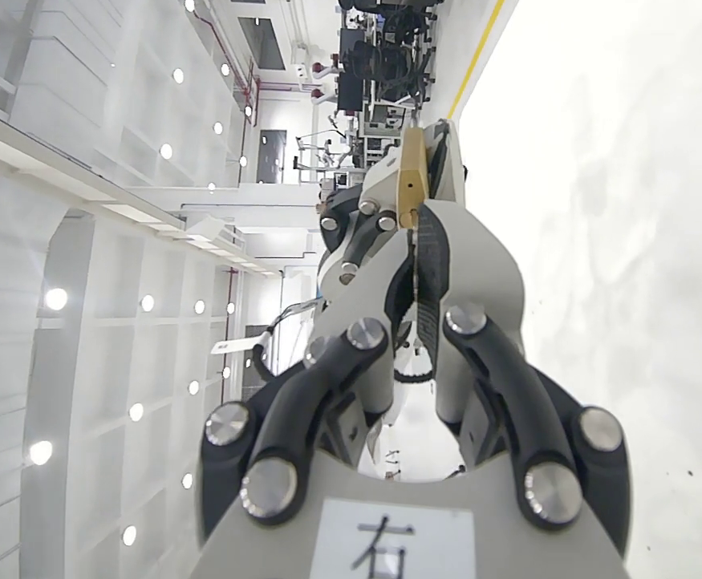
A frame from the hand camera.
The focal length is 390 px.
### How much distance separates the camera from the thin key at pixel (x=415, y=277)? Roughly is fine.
Around 0.1 metres

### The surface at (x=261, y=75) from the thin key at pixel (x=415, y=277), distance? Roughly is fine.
Around 7.5 metres

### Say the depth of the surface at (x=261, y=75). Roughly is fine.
Around 6.4 metres

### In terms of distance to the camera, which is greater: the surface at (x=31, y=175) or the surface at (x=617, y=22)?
The surface at (x=31, y=175)

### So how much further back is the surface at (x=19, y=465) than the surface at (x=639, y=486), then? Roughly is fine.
Around 3.2 metres

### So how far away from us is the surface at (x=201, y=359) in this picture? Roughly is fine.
Around 6.3 metres

